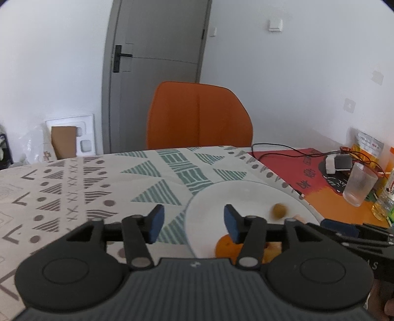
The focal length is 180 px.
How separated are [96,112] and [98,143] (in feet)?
0.90

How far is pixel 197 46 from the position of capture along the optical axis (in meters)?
1.43

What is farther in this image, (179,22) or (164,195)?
(179,22)

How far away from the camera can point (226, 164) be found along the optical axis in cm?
42.5

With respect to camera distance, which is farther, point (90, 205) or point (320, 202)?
point (320, 202)

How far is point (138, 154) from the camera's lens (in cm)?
41.0

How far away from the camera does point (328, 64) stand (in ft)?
1.90

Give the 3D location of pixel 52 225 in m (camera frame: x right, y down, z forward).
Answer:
(-0.204, 0.085, 0.190)

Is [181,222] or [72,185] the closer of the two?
[181,222]

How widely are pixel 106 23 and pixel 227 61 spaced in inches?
40.80

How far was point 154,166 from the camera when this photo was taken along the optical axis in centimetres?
37.4

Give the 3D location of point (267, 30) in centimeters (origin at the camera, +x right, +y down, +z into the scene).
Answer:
(44.1, -81.9, 83.6)

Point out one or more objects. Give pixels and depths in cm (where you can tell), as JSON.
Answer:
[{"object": "orange fruit", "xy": [224, 248], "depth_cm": 18.4}, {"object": "small yellow-green round fruit", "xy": [279, 210], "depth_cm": 26.1}, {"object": "white plate", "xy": [248, 195], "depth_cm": 29.3}, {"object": "orange chair", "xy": [199, 116], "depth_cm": 75.0}, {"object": "ribbed glass", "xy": [359, 184]}, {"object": "bottle", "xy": [386, 197]}]

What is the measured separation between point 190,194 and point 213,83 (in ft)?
4.43

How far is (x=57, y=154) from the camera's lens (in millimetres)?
1230

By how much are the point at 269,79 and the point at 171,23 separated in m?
1.00

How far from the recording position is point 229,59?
1199 millimetres

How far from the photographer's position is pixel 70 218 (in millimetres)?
210
